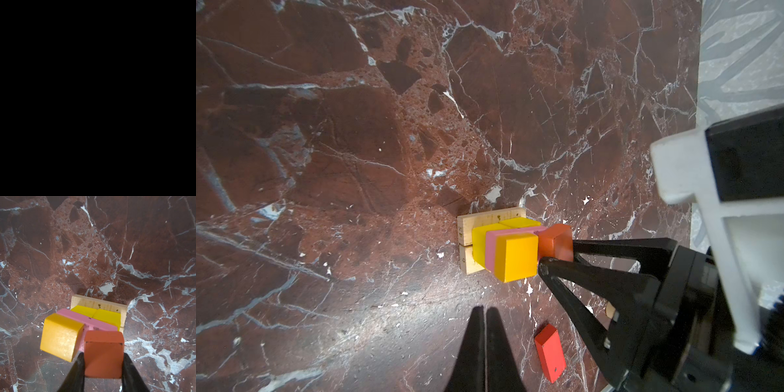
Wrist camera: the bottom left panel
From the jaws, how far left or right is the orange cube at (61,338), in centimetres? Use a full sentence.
Relative to the jaws, the side-to-side position of the orange cube at (61,338) is 3.2 centimetres to the left.
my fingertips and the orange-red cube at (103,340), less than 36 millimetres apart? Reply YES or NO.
YES
